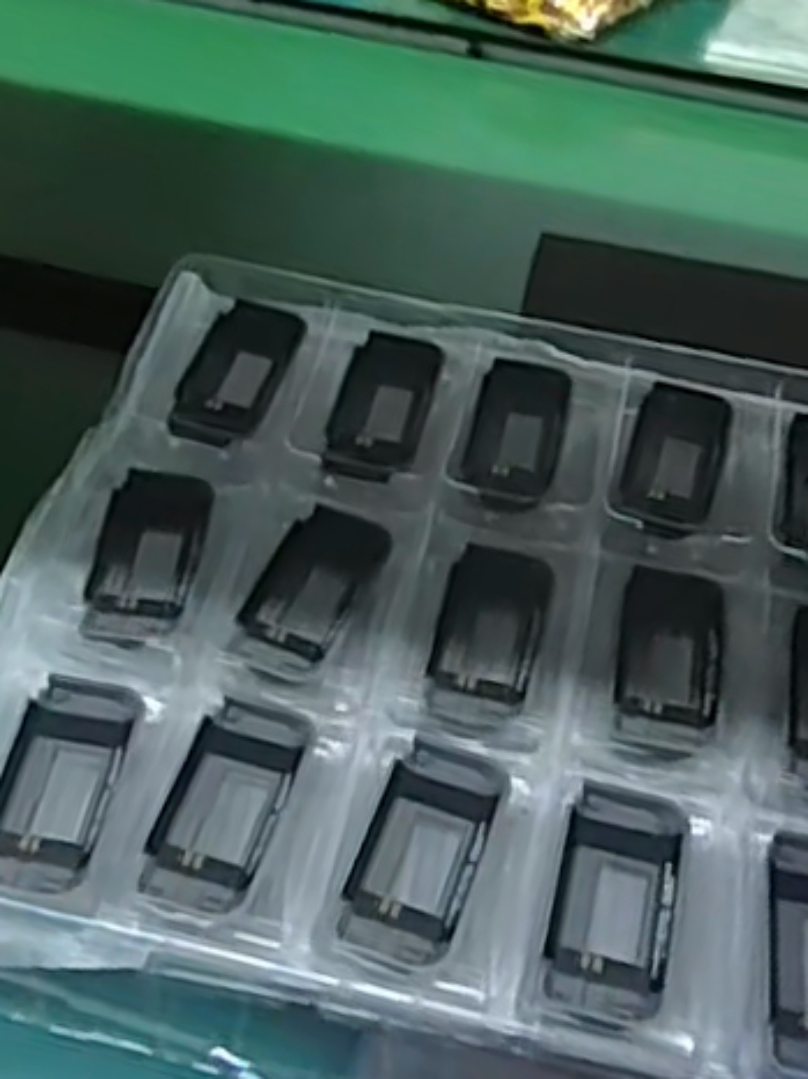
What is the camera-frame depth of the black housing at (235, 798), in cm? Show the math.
Edge pixels: (263, 709), (192, 879)
Actual size parallel to the image plane: about 5.5 cm
Size in pixels = sqrt((263 - 192)^2 + (879 - 709)^2) = 184 px
Focal length: about 1320 px
Depth = focal length * actual size / size in pixels = 1320 * 5.5 / 184 = 39.5 cm
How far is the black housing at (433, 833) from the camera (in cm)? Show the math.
Edge pixels: (460, 755), (395, 928)
Actual size parallel to the image plane: about 5.4 cm
Size in pixels = sqrt((460 - 395)^2 + (928 - 755)^2) = 185 px
Depth = focal length * actual size / size in pixels = 1320 * 5.4 / 185 = 38.5 cm
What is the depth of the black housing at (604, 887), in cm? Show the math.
Edge pixels: (637, 795), (595, 1012)
Actual size parallel to the image plane: about 6.4 cm
Size in pixels = sqrt((637 - 595)^2 + (1012 - 795)^2) = 221 px
Depth = focal length * actual size / size in pixels = 1320 * 6.4 / 221 = 38.2 cm
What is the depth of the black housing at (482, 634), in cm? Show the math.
Edge pixels: (509, 550), (472, 696)
Actual size parallel to the image plane: about 5.4 cm
Size in pixels = sqrt((509 - 472)^2 + (696 - 550)^2) = 151 px
Depth = focal length * actual size / size in pixels = 1320 * 5.4 / 151 = 47.2 cm
